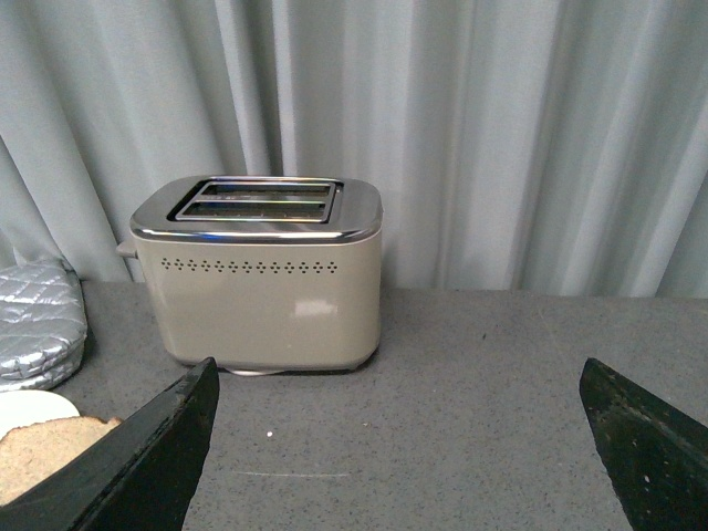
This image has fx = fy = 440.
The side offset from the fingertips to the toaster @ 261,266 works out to 9.7 cm left.
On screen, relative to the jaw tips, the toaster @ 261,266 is higher.
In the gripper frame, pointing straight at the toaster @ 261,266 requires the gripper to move down.
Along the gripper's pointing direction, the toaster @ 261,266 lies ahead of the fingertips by 28.7 cm.
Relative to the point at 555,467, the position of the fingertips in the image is higher.
